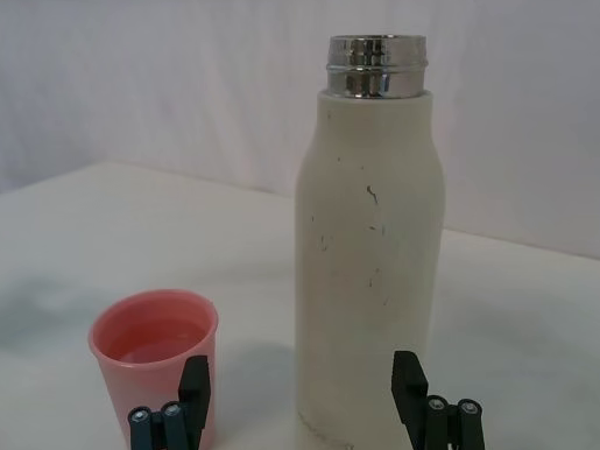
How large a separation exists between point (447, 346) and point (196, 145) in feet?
1.56

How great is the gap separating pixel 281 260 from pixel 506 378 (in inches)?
9.44

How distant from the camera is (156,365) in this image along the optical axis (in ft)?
0.72

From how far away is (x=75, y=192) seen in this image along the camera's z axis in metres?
0.69

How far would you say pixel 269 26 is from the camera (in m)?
0.55

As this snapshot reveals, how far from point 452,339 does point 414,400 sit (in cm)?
23.1

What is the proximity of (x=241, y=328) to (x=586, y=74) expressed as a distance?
38.1cm

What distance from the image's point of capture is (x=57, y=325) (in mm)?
382

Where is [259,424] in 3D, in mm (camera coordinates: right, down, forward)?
(-26, 126, 288)

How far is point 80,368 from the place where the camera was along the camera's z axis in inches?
13.12

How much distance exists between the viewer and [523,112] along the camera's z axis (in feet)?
1.49

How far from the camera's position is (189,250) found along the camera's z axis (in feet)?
1.68

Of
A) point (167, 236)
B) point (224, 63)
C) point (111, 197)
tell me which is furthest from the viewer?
point (111, 197)

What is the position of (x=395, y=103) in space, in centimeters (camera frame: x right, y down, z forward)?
(3.8, -4.8, 18.1)

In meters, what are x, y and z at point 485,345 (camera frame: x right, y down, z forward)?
(0.143, 0.093, 0.359)

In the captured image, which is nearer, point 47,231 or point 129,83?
point 47,231

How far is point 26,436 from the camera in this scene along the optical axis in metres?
0.28

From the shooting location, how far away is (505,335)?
37.1 centimetres

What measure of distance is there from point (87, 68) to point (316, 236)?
68.5cm

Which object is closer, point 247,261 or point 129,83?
point 247,261

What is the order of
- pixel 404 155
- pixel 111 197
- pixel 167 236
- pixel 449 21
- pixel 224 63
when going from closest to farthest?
1. pixel 404 155
2. pixel 449 21
3. pixel 167 236
4. pixel 224 63
5. pixel 111 197

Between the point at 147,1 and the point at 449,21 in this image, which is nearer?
the point at 449,21

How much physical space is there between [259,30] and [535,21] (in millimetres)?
303
